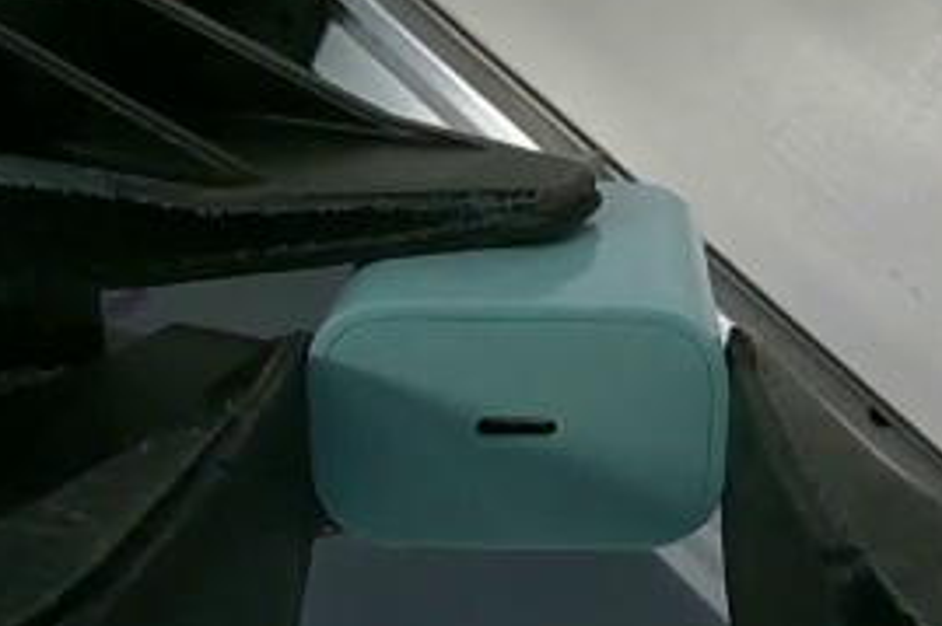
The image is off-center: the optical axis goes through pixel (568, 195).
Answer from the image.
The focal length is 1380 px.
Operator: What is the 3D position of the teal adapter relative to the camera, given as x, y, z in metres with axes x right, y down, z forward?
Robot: (-0.006, 0.020, 0.137)
